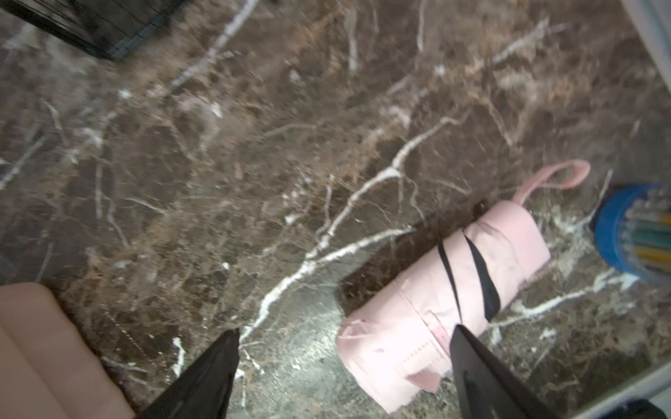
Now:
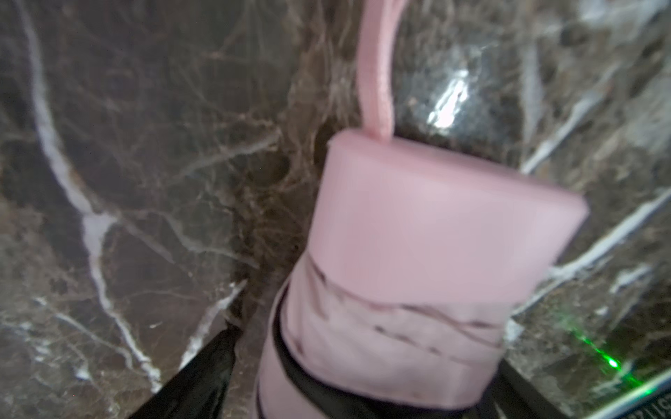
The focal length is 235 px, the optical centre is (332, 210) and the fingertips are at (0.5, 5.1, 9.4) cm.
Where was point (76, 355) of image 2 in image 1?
[303, 208]
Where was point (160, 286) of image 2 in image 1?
[383, 207]
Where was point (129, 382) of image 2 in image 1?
[303, 240]
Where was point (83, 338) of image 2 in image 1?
[320, 203]
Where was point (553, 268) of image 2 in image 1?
[523, 306]
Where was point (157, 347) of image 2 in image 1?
[344, 231]
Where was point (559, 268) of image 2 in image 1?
[525, 308]
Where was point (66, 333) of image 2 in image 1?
[317, 195]
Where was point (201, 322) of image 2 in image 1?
[378, 233]
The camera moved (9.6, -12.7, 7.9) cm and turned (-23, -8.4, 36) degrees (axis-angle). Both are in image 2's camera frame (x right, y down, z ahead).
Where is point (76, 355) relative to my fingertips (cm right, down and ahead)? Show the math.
In image 1: (303, 208)
Lens distortion: small
Corrected for the turn = (303, 208) rotated by (23, 8.4, -36) degrees = (309, 123)
Disparity in x = 309 - 76 = 233 px
Pixels from centre = 309 - 332 = -23 px
Depth = (focal length * move right - pixels from centre * move ahead) / disparity = (235 * 9.6 - (-23) * 7.9) / 233 = (2256 - (-181.7)) / 233 = 2437.7 / 233 = 10.5 cm
Right of the camera ≈ -11.5 cm
Down from the camera ≈ 6.1 cm
From the fingertips = (right, down, depth) - fingertips = (-11.5, 6.1, 10.5) - (0.5, 5.1, 9.4) = (-12.0, 1.0, 1.1) cm
Between the fingers? no
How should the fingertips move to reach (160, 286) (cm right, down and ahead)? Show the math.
In image 1: (383, 207)
Lens distortion: small
Corrected for the turn = (383, 207) rotated by (23, 8.4, -36) degrees = (381, 63)
Disparity in y = 63 - 286 = -223 px
Pixels from centre = 63 - 210 = -147 px
Depth = (focal length * move down - pixels from centre * move ahead) / disparity = (235 * (-12.7) - (-147) * 7.9) / (-223) = (-2984.5 - (-1161.3)) / (-223) = -1823.2 / (-223) = 8.2 cm
Right of the camera = (x - centre x) * depth / focal length = (160 - 332) * 8.2 / 235 = -6.0 cm
Down from the camera = (y - centre y) * depth / focal length = (286 - 210) * 8.2 / 235 = 2.7 cm
From the fingertips = (right, down, depth) - fingertips = (-6.0, 2.7, 8.2) - (0.5, 5.1, 9.4) = (-6.5, -2.4, -1.2) cm
Between the fingers? no
